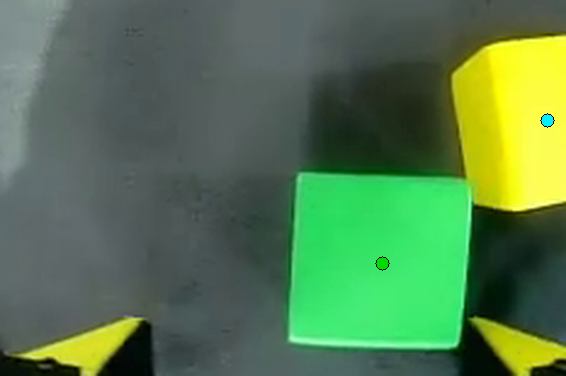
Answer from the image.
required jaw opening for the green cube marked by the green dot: 2.9 cm
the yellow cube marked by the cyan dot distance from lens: 8.2 cm
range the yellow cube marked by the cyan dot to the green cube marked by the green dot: 3.7 cm
